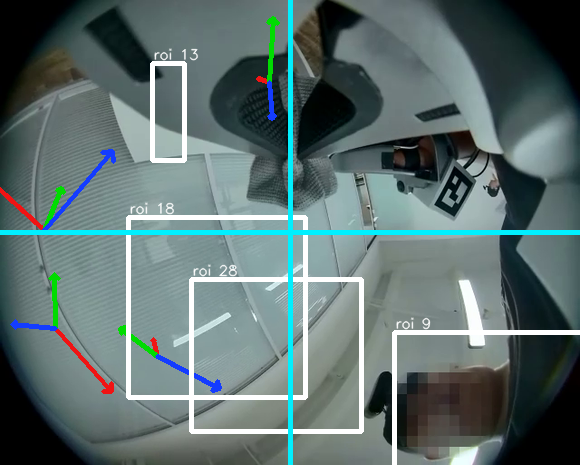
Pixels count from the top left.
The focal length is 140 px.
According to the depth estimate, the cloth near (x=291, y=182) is 0.109 meters from the camera.
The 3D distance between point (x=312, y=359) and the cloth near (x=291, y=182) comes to 1.865 meters.
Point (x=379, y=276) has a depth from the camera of 2.901 meters.
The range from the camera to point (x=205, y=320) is 0.637 meters.
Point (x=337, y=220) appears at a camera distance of 1.599 meters.
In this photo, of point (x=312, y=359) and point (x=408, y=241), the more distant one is point (x=408, y=241).
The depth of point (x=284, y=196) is 0.111 meters.
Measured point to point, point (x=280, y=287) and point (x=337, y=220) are 1.046 meters apart.
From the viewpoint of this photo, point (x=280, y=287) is 1.006 meters away.
